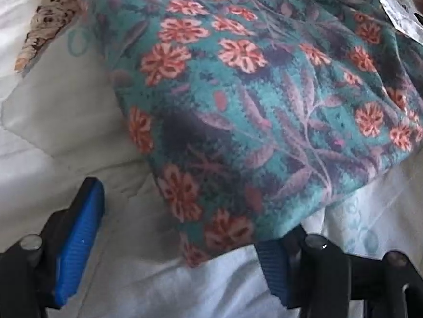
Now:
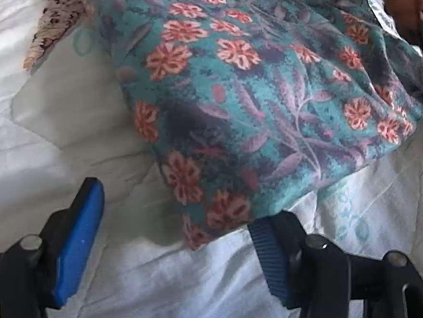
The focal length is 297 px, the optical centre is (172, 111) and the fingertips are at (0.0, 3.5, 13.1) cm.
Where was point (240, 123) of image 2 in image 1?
[243, 135]
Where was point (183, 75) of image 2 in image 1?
[180, 80]
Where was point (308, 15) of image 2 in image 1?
[316, 12]
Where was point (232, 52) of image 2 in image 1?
[235, 53]
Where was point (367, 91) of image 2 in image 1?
[380, 95]
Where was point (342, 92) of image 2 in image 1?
[353, 96]
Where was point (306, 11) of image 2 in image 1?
[314, 9]
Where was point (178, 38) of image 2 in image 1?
[176, 38]
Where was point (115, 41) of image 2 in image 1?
[109, 41]
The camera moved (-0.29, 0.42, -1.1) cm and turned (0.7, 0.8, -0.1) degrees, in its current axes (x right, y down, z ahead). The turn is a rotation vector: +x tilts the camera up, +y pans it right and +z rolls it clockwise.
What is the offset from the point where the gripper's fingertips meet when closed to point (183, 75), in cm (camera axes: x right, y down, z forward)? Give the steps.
Same point in image 1: (180, 80)
Lens distortion: small
Without the rotation = (180, 80) rotated by (-0.7, -0.8, 0.1) degrees = (176, 84)
Disparity in y = 84 - 75 = 9 px, too small to triangulate
Depth by eye ~ 12.3 cm
Right of the camera = (x - centre x) * depth / focal length = (183 - 172) * 12.3 / 297 = 0.5 cm
Down from the camera = (y - centre y) * depth / focal length = (75 - 111) * 12.3 / 297 = -1.5 cm
From the fingertips = (right, down, depth) - fingertips = (0.5, -1.5, 12.3) - (0.0, 3.5, 13.1) = (0.5, -5.0, -0.8) cm
Between the fingers? no
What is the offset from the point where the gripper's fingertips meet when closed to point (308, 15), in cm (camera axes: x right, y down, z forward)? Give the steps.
Same point in image 1: (316, 12)
Lens distortion: too large to triangulate
Depth by eye ~ 17.9 cm
Right of the camera ~ 9.2 cm
Down from the camera ~ -6.5 cm
From the fingertips = (right, down, depth) - fingertips = (9.2, -6.5, 17.9) - (0.0, 3.5, 13.1) = (9.2, -10.0, 4.8) cm
Between the fingers? no
